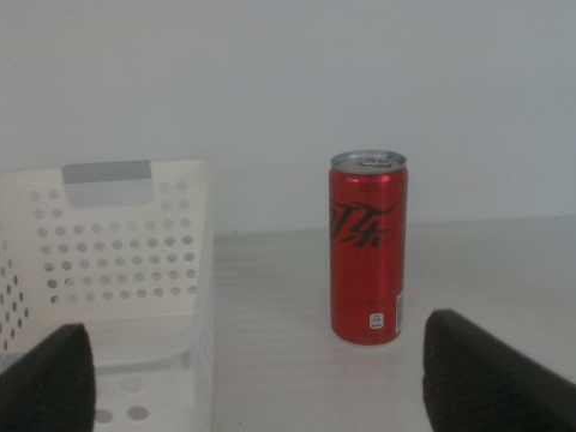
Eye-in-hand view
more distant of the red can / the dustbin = The dustbin
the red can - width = 55 millimeters
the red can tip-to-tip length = 153 millimeters
